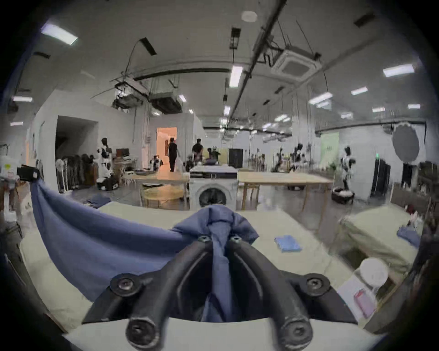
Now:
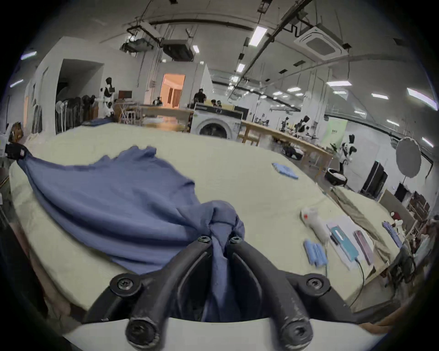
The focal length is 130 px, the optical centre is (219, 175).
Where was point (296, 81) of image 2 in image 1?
[281, 108]
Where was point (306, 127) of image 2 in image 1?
[302, 155]
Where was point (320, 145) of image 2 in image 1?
[319, 167]
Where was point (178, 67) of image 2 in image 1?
[169, 119]
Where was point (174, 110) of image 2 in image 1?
[170, 180]
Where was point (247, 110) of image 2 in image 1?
[241, 150]
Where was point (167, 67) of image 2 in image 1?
[158, 122]
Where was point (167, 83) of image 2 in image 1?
[162, 135]
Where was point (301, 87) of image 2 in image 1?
[287, 113]
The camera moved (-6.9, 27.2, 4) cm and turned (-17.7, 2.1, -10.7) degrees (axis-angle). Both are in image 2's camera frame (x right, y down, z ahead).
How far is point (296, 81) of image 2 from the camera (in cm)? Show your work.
Same point in image 1: (281, 108)
Lens distortion: too large to triangulate
Depth ~ 528.7 cm
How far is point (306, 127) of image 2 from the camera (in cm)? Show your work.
Same point in image 1: (302, 155)
Lens distortion: too large to triangulate
Depth ~ 333.1 cm
